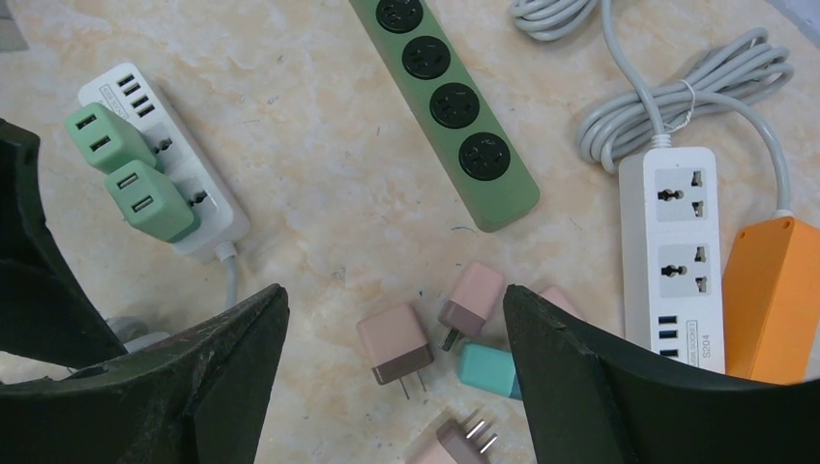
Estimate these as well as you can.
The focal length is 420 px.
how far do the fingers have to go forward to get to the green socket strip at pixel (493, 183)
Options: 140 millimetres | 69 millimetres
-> 140 millimetres
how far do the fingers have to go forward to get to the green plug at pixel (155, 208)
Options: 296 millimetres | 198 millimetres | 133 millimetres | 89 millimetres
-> 89 millimetres
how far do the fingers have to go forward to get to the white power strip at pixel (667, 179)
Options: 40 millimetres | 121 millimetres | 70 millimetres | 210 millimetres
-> 121 millimetres
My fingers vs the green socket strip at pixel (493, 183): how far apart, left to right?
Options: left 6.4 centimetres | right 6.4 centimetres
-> right 6.4 centimetres
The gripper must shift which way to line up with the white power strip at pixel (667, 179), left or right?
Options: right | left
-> right
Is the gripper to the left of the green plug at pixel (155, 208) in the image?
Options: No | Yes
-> No
